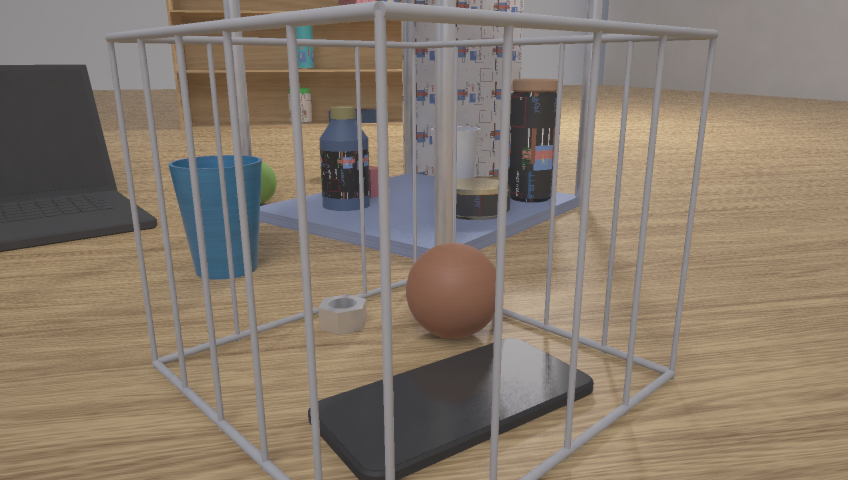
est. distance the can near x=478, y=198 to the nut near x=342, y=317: 12 in.
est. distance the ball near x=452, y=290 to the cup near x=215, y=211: 10 in.
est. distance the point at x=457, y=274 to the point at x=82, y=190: 27 in.
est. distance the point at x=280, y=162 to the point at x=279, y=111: 34 in.
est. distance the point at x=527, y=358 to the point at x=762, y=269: 13 in.
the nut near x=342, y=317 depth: 17 in.
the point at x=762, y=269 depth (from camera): 22 in.
